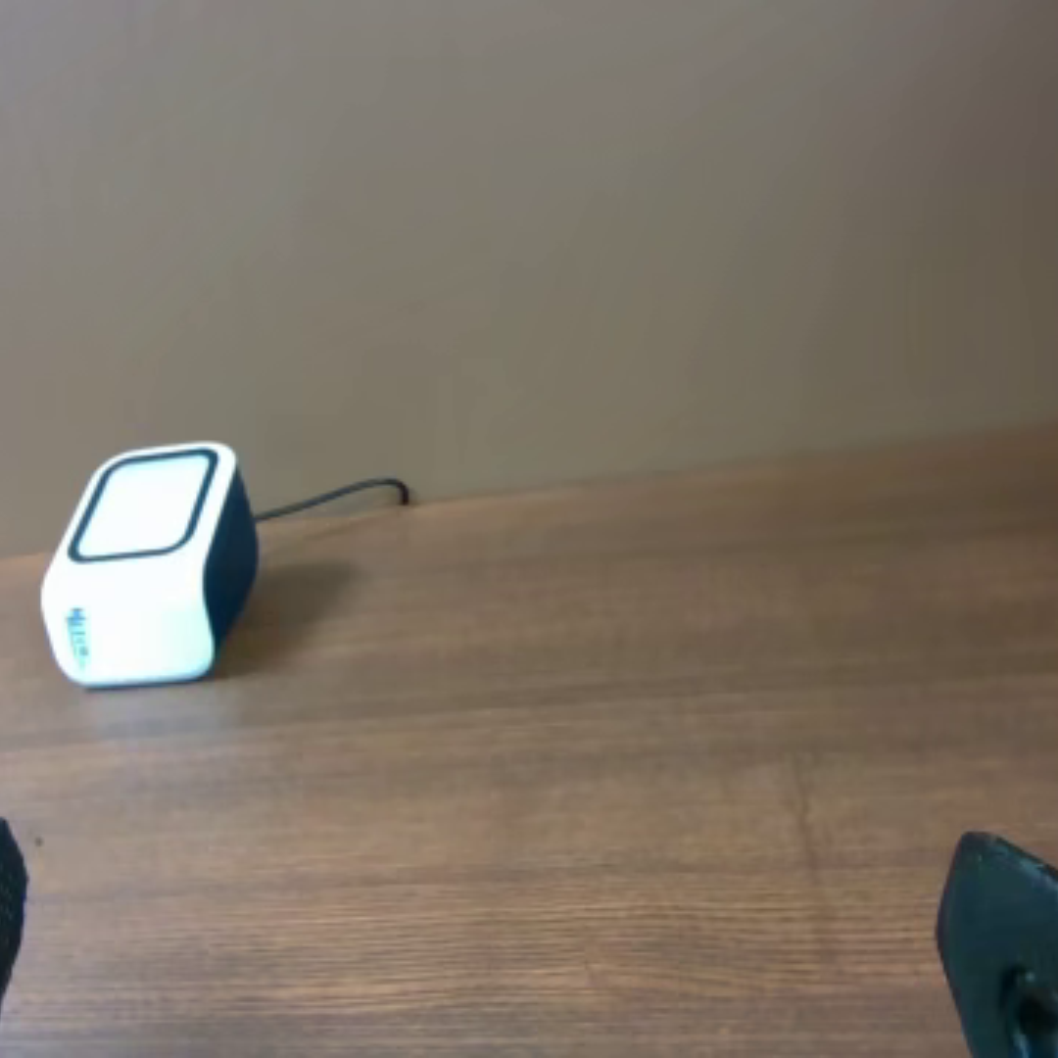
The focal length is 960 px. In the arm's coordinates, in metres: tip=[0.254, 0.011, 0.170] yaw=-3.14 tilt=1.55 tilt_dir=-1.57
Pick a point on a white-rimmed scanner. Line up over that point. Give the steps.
White-rimmed scanner: at (154, 559)
Where the gripper would land: below the picture
Error right in the picture ≈ -0.190 m
Error up in the picture ≈ 0.353 m
Picture right, in the arm's axes = (cos(yaw), sin(yaw)) = (cos(-3.14), sin(-3.14)) = (-1.000, -0.002)
Picture up, in the arm's axes = (-sin(yaw), cos(yaw)) = (0.002, -1.000)
Move = error right × picture right + error up × picture up = -0.190 × (-1.000, -0.002) + 0.353 × (0.002, -1.000) = (0.191, -0.353) m
New position = tip + move = (0.254, 0.011) + (0.191, -0.353) = (0.445, -0.342) m
Distance to move = √(0.191² + (-0.353)²) = 0.401 m
Lined up already (within 0.02 m)? 0.401 ≥ 0.02, so no
